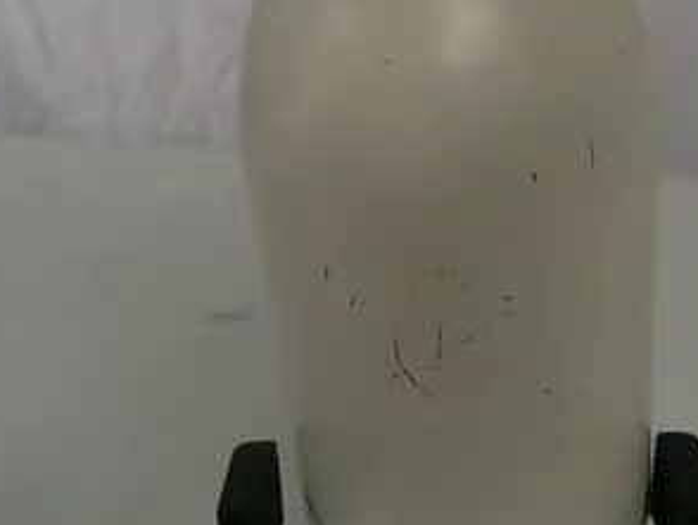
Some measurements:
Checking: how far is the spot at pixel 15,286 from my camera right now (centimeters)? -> Roughly 45.3 centimeters.
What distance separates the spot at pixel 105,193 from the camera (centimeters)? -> 53.4 centimeters, roughly.
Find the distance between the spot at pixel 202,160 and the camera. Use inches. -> Depth: 22.1 inches.
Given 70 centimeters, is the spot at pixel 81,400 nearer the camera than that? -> yes
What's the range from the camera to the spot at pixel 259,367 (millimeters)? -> It's 370 millimeters away.
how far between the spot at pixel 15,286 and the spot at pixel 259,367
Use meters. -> Best guess: 0.150 meters.
